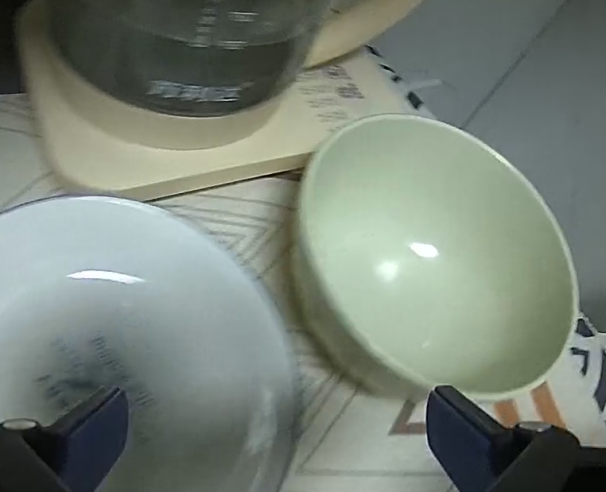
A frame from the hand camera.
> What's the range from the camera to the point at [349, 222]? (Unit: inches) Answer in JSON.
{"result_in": 12.7}
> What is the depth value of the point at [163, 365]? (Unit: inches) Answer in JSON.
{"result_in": 10.3}
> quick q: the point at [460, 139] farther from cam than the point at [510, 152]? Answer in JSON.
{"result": false}
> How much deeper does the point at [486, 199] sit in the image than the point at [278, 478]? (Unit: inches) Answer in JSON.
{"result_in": 3.0}
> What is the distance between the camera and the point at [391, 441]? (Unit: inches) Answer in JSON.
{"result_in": 11.1}
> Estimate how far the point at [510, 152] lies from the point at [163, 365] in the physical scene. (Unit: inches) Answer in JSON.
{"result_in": 34.7}
